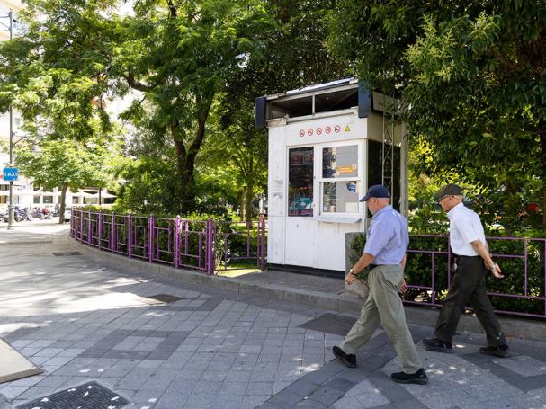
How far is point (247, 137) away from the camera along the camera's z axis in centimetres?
1540

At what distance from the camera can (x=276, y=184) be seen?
352 inches

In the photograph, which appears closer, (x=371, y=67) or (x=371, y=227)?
(x=371, y=227)

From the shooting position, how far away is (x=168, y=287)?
803 cm

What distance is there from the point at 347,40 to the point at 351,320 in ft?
12.8

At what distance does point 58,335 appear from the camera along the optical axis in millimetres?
5074

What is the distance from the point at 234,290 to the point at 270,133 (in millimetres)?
3522

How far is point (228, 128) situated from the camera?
1621 centimetres

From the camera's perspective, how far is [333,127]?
815 cm

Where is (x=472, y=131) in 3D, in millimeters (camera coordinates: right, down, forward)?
(2487, -908, 5316)

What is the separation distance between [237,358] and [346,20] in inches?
182

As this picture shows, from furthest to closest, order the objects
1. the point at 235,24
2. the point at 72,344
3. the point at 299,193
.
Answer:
the point at 235,24 > the point at 299,193 > the point at 72,344

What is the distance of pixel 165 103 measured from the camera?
10651 mm

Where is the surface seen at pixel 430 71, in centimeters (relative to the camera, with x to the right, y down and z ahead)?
(163, -138, 442)

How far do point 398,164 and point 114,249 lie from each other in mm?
7634

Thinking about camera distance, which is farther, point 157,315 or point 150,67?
point 150,67

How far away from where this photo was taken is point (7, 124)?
1605 inches

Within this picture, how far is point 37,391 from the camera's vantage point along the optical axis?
11.8 ft

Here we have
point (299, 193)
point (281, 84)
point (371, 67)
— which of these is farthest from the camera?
point (281, 84)

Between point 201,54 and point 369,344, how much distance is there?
342 inches

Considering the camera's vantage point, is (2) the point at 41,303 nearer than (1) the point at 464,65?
No

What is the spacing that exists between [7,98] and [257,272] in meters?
9.01

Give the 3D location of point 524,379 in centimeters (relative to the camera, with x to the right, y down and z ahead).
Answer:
(230, 160, 390)
